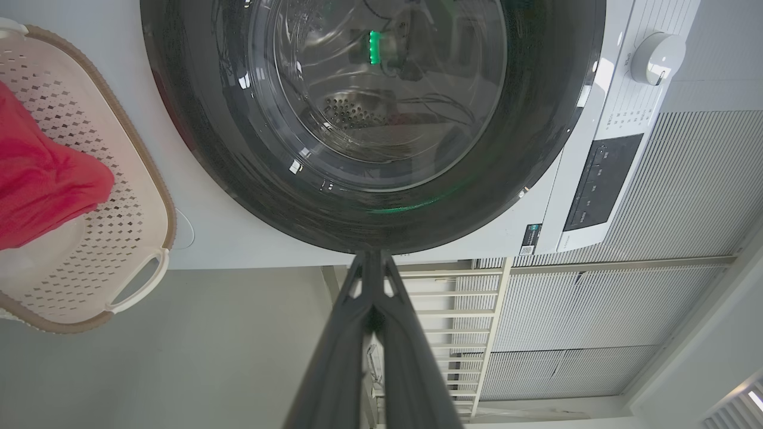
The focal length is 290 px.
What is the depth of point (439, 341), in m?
2.155
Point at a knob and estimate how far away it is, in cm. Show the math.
Location: (660, 52)
Endpoints: (651, 85), (664, 33)
Apparent size = √((664 − 651)² + (85 − 33)²) = 54 px
Real size ≈ 5.8 cm
Distance from the camera = focal length × real size ÷ apparent size = 290 × 5.8 ÷ 54 = 31.1 cm
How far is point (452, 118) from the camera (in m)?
0.381
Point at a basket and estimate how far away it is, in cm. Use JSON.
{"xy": [67, 273], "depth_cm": 37.3}
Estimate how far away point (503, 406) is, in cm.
259.6
